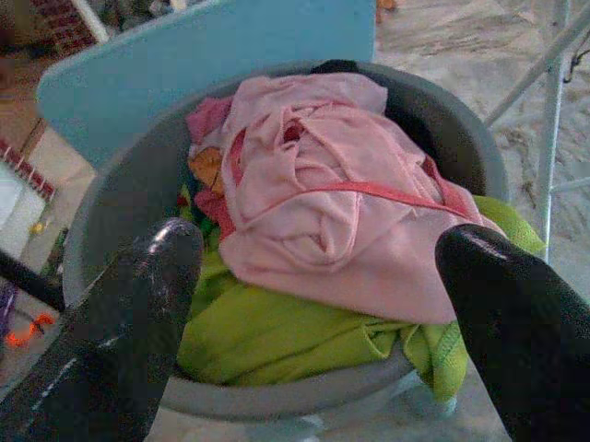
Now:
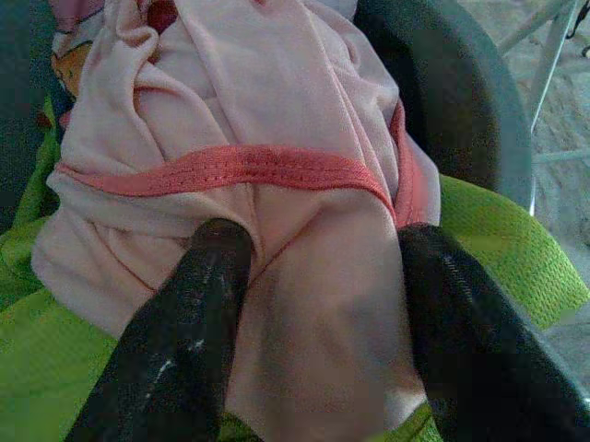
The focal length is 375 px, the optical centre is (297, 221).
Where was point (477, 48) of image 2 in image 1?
[464, 116]
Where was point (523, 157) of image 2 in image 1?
[499, 174]
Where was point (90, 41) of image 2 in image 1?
[213, 147]
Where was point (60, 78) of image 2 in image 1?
[193, 172]
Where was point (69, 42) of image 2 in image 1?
[198, 149]
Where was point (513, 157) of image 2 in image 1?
[493, 175]
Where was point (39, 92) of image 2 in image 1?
[181, 183]
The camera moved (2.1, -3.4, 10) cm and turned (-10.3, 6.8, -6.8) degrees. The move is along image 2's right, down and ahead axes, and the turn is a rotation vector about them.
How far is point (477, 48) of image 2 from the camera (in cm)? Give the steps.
Match in image 1: (464, 116)
Lens distortion: small
Corrected for the turn = (464, 116) rotated by (10.3, -6.8, 6.8) degrees = (437, 65)
Disparity in x = 437 - 477 = -40 px
Pixels from centre = 437 - 297 = 140 px
Depth = (focal length * move right - pixels from centre * move ahead) / disparity = (375 * 2.1 - 140 * 10) / (-40) = (787.5 - 1400) / (-40) = -612.5 / (-40) = 15.3 cm
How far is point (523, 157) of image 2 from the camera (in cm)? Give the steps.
Match in image 1: (499, 174)
Lens distortion: small
Corrected for the turn = (499, 174) rotated by (10.3, -6.8, 6.8) degrees = (458, 130)
Disparity in x = 458 - 523 = -65 px
Pixels from centre = 458 - 297 = 161 px
Depth = (focal length * move right - pixels from centre * move ahead) / disparity = (375 * 2.1 - 161 * 10) / (-65) = (787.5 - 1610) / (-65) = -822.5 / (-65) = 12.7 cm
